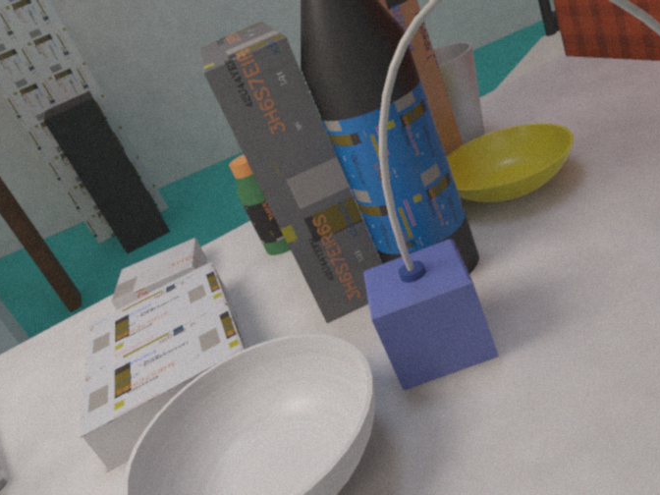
[request] How far away from the viewer does the book at (152, 357) sit?
a. 81.1 centimetres
b. 50.4 centimetres
[reply] b
[request] What is the depth value of the bowl at (510, 161)?
a. 41.1 centimetres
b. 62.6 centimetres
[reply] b
[request] Distance of the box at (293, 163) from camera < 30 centimetres?
a. No
b. Yes
[reply] a
[request] From the camera's viewpoint, is pixel (281, 386) closer in than pixel (470, 119)?
a. Yes
b. No
[reply] a
[request] From where the camera stands, is pixel (288, 142) or pixel (141, 449) closer?
a. pixel (288, 142)
b. pixel (141, 449)
[reply] b
